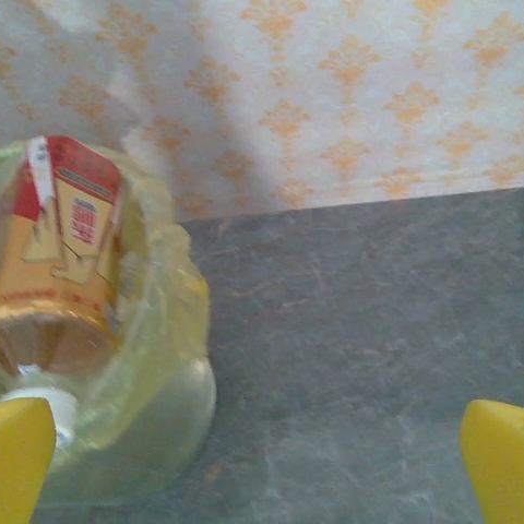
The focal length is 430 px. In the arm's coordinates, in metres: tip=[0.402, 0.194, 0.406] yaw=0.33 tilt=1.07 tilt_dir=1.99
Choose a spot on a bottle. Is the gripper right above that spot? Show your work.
Bottle: pixel (45, 335)
Where the gripper would land: (324, 520)
Gap right in the image ≈ -0.108 m
Gap up in the image ≈ 0.056 m
Image right, in the arm's axes = (cos(yaw), sin(yaw)) = (cos(0.33), sin(0.33)) = (0.946, 0.324)
Image up, in the arm's axes = (-sin(yaw), cos(yaw)) = (-0.324, 0.946)
Move = gap right × image right + gap up × image up = -0.108 × (0.946, 0.324) + 0.056 × (-0.324, 0.946) = (-0.120, 0.018) m
Target = tip + move = (0.402, 0.194) + (-0.120, 0.018) = (0.282, 0.212) m
Length of the move = √((-0.120)² + 0.018²) = 0.121 m
Lined up (within 0.02 m)? 0.121 ≥ 0.02, so no
